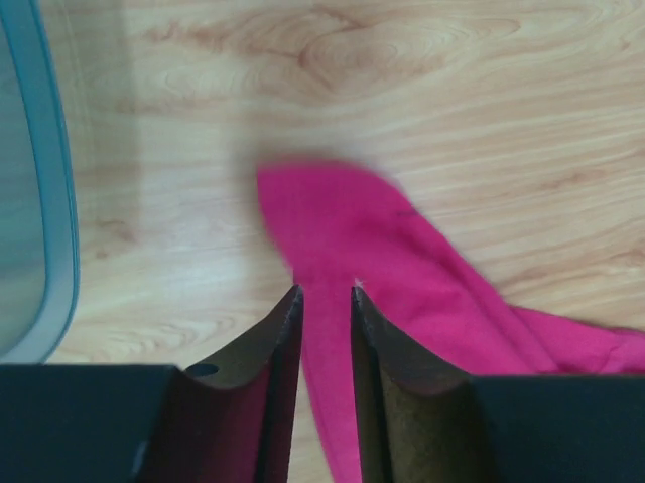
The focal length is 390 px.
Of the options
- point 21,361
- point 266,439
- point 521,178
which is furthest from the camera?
point 521,178

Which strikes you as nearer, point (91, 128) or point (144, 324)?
point (91, 128)

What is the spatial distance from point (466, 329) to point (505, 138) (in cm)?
15.3

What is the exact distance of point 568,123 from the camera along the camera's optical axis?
0.288 metres

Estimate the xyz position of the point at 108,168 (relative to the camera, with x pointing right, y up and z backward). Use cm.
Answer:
(-13.5, 4.7, -23.9)

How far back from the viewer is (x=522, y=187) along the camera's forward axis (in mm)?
297

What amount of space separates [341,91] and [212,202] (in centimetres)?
11.0

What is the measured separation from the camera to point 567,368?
358 millimetres

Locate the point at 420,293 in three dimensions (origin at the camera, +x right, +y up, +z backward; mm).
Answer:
(70, -38, -303)

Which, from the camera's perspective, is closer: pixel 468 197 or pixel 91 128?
pixel 91 128

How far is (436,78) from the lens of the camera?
0.260m

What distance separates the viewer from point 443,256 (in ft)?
0.970

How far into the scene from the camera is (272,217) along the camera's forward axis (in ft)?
0.873

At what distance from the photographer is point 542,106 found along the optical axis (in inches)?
11.04

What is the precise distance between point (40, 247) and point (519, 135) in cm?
33.2

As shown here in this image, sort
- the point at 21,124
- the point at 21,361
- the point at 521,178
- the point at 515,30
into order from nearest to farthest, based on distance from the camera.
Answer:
the point at 21,361
the point at 21,124
the point at 515,30
the point at 521,178

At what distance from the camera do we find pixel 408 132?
268 mm

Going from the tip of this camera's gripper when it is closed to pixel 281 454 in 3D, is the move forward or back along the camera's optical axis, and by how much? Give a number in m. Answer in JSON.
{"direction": "back", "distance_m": 0.058}

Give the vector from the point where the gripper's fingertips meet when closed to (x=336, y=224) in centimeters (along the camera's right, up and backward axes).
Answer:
(0.6, 3.4, -12.6)

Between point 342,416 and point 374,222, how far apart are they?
0.167 metres

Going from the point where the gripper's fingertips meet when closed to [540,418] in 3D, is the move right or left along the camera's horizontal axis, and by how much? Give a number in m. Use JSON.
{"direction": "right", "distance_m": 0.018}

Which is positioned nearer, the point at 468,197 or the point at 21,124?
the point at 21,124

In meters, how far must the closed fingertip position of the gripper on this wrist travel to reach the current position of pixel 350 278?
0.142

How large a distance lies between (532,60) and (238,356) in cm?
28.8

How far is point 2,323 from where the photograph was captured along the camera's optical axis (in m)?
0.254

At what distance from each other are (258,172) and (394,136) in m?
0.095

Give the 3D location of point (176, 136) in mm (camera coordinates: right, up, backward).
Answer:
(-94, 67, -241)
